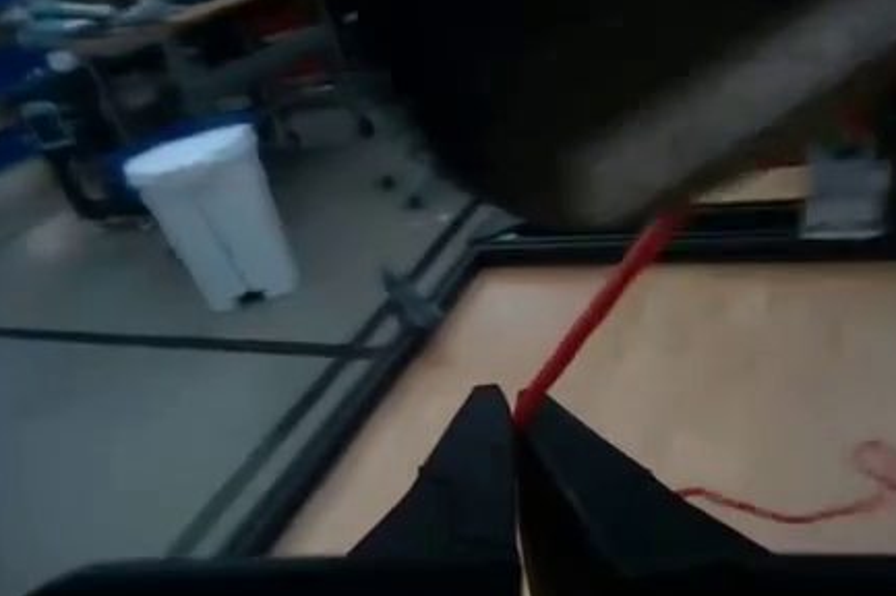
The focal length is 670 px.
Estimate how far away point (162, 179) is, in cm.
225.9
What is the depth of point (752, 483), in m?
0.36
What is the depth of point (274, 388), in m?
2.01
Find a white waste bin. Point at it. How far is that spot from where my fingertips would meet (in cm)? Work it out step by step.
Where the fingertips would meet: at (523, 423), depth ≈ 11.0 cm
White waste bin: at (197, 176), depth ≈ 226.0 cm
Forward = object depth − fingertip depth = 226.0 − 11.0 = 215.0 cm
Right of the fingertips ≈ -90.4 cm
Down from the fingertips ≈ -45.6 cm
Distance = √(forward² + right² + down²) = √(215.0² + (-90.4)² + (-45.6)²) = 237.6 cm
